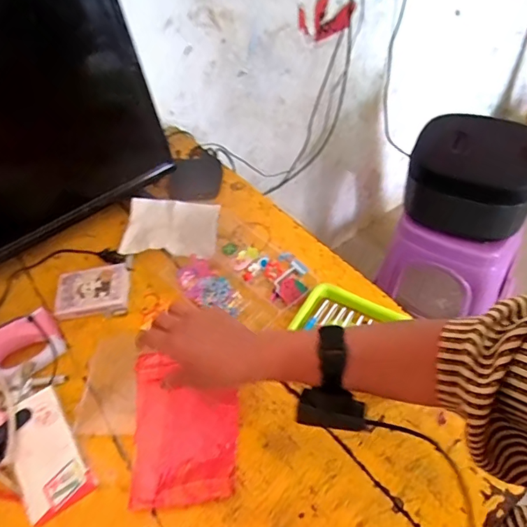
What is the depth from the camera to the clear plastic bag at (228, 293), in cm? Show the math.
Opposite edges: (178, 264), (269, 326)
Real size across the line of sight ~ 16.8 cm
Size in pixels = sqrt((269 - 178)**2 + (326 - 264)**2) = 110 px
Focal length ~ 460 px
Distance from the camera = focal length * real size / size in pixels = 460 * 16.8 / 110 = 70.3 cm
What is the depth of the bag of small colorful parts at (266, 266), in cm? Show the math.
Opposite edges: (219, 217), (313, 287)
Real size across the line of sight ~ 18.5 cm
Size in pixels = sqrt((313 - 219)**2 + (287 - 217)**2) = 117 px
Distance from the camera = focal length * real size / size in pixels = 460 * 18.5 / 117 = 72.7 cm
